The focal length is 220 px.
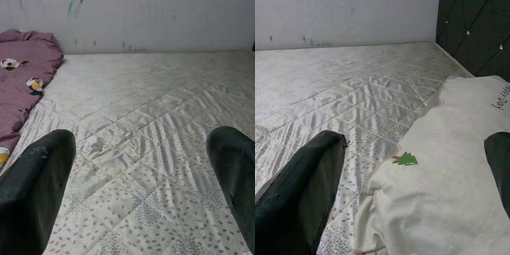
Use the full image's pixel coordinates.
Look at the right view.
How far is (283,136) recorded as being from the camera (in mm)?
686

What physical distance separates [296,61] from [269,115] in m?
0.495

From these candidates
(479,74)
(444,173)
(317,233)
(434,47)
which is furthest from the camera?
(434,47)

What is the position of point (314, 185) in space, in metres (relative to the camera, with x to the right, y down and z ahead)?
(-0.022, 0.019, 0.071)

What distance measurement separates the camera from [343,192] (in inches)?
20.16

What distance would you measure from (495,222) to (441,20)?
47.88 inches

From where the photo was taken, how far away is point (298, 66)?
1.109m

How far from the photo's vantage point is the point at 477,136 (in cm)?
41.2

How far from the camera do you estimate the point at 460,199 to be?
0.336 metres

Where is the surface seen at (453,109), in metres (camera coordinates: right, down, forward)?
(0.166, -0.043, 0.494)

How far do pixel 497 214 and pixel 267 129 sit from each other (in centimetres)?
68.4

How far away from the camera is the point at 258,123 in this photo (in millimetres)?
745

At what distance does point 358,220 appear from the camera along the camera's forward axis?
0.416 meters

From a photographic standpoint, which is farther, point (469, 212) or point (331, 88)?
point (331, 88)

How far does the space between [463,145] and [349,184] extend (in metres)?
0.286

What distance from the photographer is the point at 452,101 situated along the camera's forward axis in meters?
0.528

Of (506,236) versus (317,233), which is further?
(506,236)
